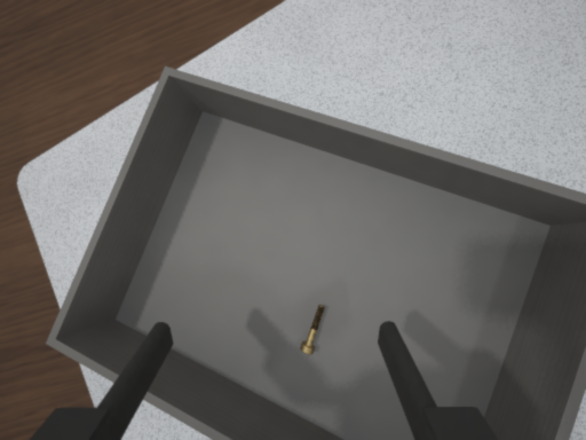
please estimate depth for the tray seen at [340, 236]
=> 18.7 centimetres.
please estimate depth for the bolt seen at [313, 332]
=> 17.6 centimetres.
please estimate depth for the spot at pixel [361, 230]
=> 18.5 centimetres.
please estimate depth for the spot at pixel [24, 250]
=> 23.0 centimetres.
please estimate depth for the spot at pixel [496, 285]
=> 16.9 centimetres.
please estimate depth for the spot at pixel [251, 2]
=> 22.3 centimetres.
